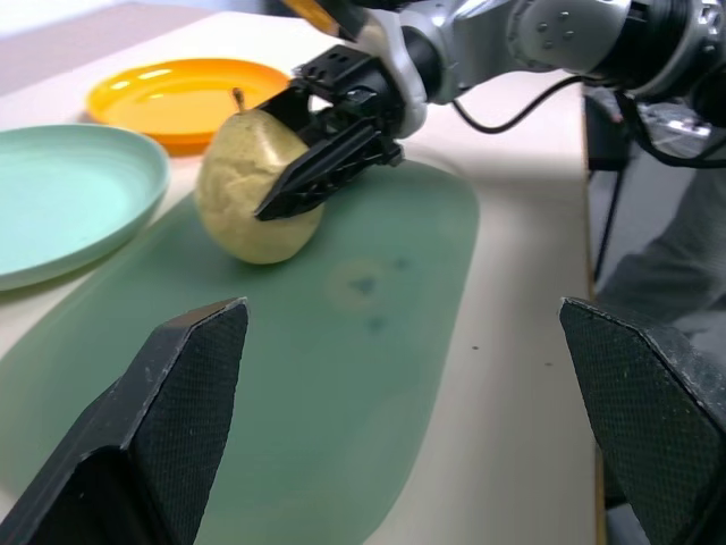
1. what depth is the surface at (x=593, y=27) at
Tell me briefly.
Depth: 250 millimetres.
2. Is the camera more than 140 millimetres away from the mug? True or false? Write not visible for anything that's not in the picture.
not visible
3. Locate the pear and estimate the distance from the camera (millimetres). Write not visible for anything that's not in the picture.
(x=255, y=189), 228 millimetres
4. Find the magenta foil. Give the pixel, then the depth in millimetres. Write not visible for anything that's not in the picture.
not visible
